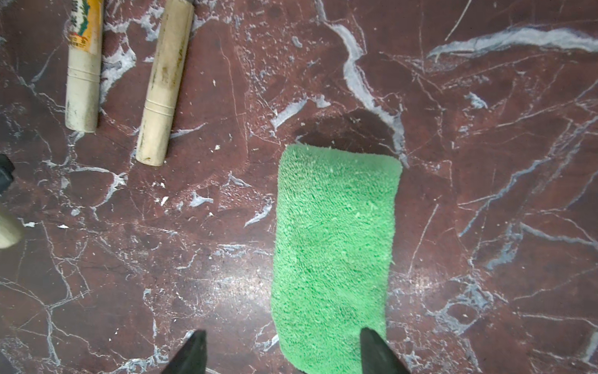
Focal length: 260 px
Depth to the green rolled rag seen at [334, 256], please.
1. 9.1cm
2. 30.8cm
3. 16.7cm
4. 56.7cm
3.
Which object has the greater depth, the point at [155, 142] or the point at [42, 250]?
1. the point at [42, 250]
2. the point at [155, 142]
1.
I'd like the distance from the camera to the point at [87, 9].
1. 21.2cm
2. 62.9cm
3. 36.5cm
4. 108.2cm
1.
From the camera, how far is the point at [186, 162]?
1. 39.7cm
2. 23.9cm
2.
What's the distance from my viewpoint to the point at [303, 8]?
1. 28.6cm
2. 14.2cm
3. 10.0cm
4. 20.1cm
4.
